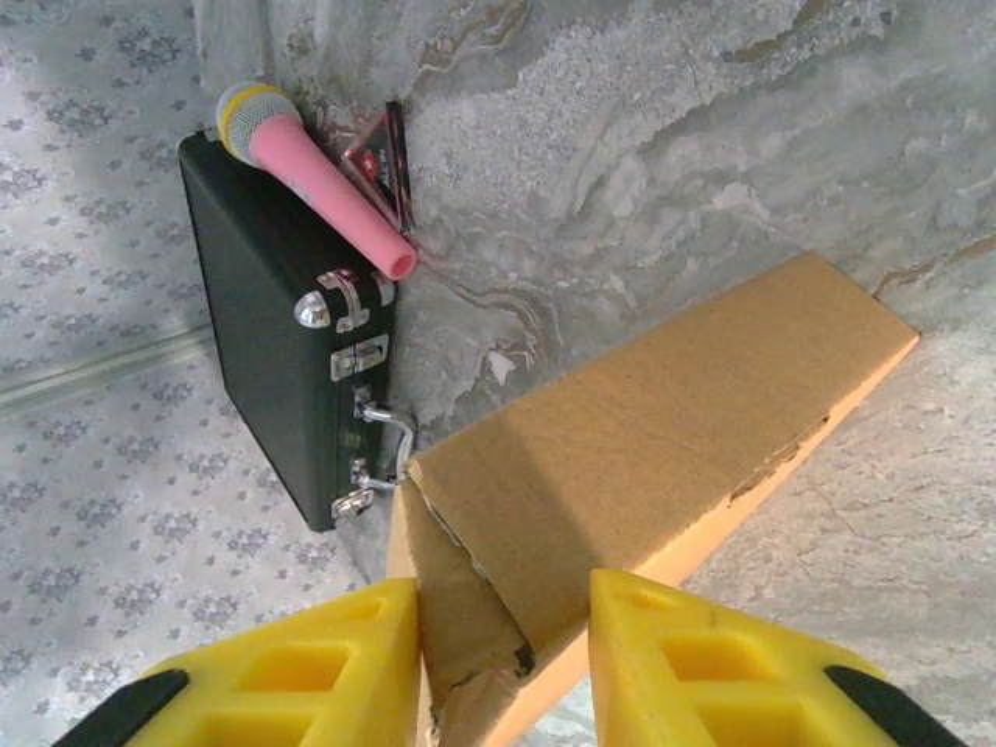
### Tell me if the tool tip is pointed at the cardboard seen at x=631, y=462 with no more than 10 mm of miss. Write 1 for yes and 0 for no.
0

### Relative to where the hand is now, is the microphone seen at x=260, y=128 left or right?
Left.

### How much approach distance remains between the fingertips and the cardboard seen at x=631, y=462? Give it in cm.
Around 2.5 cm forward.

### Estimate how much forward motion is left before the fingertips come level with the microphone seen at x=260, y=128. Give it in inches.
The microphone seen at x=260, y=128: 13.0 in.

